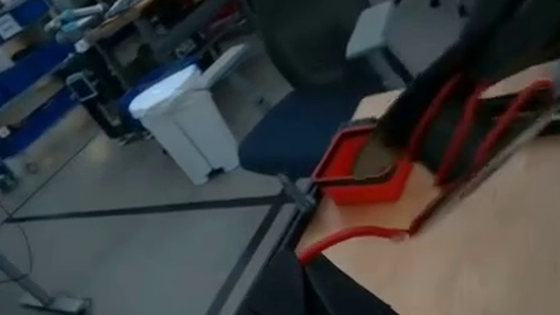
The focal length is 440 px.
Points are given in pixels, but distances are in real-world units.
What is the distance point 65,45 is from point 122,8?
0.79 meters

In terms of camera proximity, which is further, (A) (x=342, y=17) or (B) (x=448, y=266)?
(A) (x=342, y=17)

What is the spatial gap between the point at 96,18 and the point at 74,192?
145.9 centimetres

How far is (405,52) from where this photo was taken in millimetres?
2812

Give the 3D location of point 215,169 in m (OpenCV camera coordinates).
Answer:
(-0.393, 0.075, 2.705)

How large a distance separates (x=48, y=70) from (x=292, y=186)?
5131mm

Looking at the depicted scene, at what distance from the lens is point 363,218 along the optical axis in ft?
1.83

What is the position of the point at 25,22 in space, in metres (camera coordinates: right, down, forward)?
(-2.828, -1.491, 4.961)

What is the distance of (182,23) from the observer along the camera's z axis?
11.706 ft

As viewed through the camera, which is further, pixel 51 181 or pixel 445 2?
pixel 51 181

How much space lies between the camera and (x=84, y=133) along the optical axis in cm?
476.0

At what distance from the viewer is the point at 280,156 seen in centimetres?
138.4

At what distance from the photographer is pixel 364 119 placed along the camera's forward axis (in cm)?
70.8

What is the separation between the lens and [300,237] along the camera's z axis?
58.5 cm

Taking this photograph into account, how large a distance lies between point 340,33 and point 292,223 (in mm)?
1056

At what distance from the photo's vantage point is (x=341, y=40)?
1.52m

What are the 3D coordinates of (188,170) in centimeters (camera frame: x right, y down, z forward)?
(-55.9, 8.2, 269.4)

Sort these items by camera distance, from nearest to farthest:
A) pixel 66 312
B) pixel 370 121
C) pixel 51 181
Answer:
pixel 370 121 → pixel 66 312 → pixel 51 181

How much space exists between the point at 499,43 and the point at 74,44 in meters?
3.92

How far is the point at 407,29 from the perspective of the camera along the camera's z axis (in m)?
3.08

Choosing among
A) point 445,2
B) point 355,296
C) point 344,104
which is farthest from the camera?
point 445,2

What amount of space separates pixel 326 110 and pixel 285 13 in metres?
0.38

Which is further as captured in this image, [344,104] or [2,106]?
[2,106]
